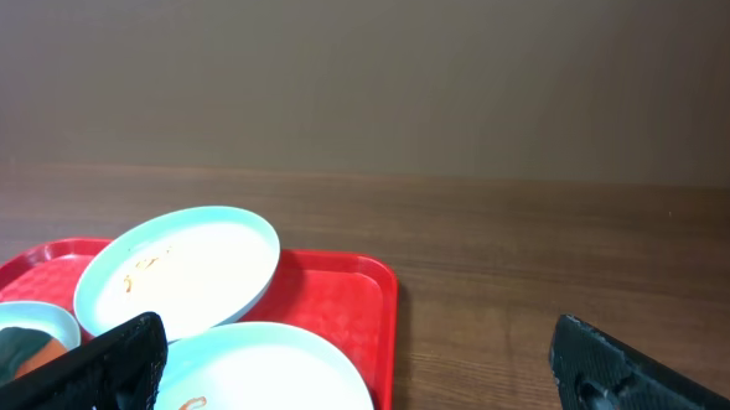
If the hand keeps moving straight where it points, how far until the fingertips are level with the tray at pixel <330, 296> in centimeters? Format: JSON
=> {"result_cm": 22.3}
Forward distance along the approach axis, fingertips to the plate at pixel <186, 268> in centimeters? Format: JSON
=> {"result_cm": 25.7}
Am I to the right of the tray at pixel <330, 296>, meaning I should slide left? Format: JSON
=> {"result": true}
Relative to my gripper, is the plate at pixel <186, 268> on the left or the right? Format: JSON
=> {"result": "left"}
